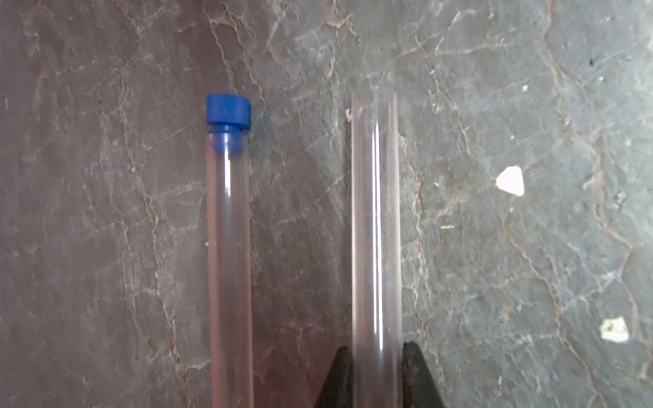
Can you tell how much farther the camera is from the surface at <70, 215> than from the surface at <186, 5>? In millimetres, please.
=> 36
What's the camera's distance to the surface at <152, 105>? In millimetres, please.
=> 164
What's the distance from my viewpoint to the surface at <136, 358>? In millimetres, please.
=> 170
